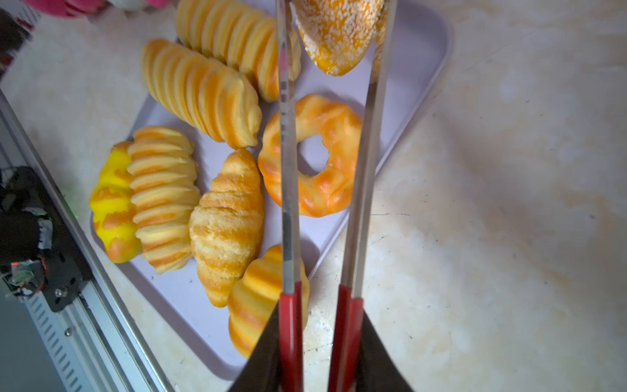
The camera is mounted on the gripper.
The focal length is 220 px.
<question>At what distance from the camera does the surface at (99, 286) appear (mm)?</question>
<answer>283</answer>
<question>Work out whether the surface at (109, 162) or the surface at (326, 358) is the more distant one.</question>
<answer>surface at (109, 162)</answer>
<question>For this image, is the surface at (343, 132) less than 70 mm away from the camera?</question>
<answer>no</answer>
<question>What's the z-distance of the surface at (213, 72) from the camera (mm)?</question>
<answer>186</answer>
